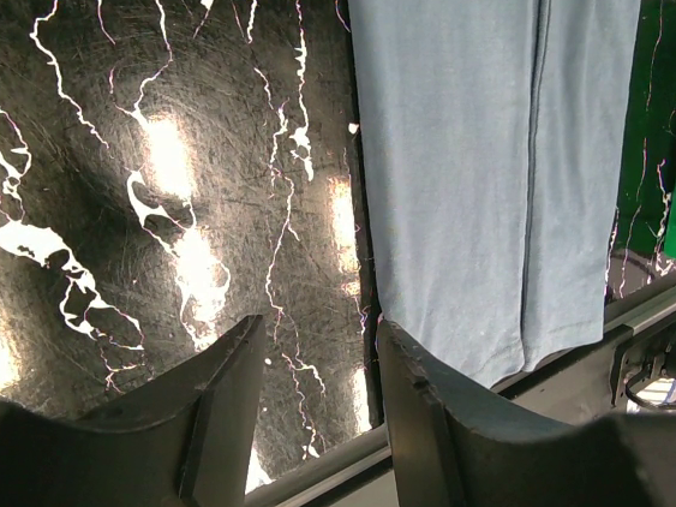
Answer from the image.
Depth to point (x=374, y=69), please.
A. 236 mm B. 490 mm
A. 236 mm

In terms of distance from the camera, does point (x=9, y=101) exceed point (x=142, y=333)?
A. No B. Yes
A. No

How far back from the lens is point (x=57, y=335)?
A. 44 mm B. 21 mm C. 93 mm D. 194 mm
D. 194 mm

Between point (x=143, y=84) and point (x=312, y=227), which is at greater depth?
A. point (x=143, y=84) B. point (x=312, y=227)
B. point (x=312, y=227)

